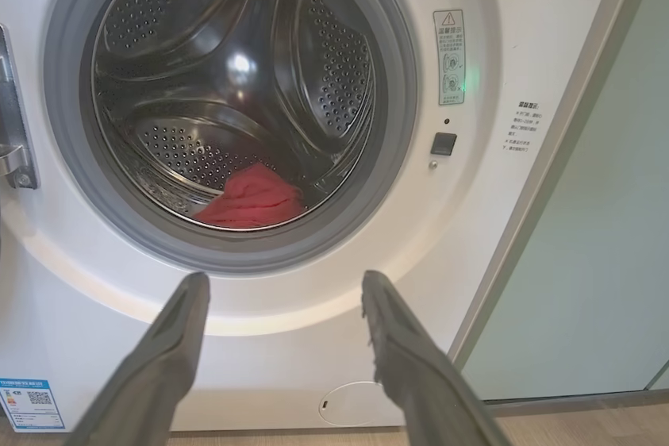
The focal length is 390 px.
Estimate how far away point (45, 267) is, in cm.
39.8
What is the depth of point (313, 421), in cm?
59.1
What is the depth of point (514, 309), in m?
0.510
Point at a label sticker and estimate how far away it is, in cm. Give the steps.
Position in the image: (448, 23)
Edge pixels: (448, 11), (454, 104)
Apparent size = sqrt((454 - 448)^2 + (104 - 11)^2) = 93 px
Real size ≈ 8.0 cm
Distance = focal length * real size / apparent size = 390 * 8.0 / 93 = 33.5 cm
